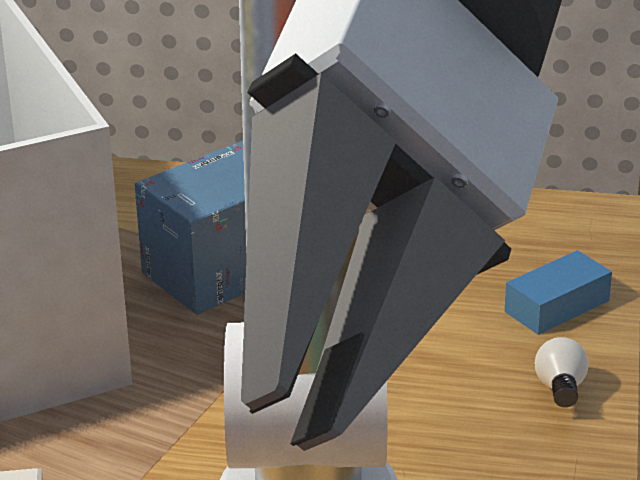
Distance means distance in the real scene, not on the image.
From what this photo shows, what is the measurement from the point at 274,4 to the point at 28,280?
25.9 cm

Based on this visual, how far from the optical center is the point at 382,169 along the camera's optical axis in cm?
50.2

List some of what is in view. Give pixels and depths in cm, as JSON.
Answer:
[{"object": "block", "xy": [557, 292], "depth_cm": 102.3}]

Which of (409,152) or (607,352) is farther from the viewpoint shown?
(607,352)

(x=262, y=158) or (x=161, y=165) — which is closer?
(x=262, y=158)

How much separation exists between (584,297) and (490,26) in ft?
1.652

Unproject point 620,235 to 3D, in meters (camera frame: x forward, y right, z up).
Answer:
(1.115, 0.196, 0.003)

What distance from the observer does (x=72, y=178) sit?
901mm

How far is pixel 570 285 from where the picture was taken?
3.375 ft

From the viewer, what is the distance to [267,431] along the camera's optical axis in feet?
2.615

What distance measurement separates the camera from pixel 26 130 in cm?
106.1

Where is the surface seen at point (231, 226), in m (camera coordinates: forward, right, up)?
(1.030, -0.053, 0.008)

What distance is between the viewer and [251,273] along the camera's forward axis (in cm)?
48.5

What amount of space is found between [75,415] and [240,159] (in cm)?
20.3

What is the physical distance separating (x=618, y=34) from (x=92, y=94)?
0.487 m

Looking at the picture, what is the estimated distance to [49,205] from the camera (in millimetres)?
903

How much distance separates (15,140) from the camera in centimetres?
109.8
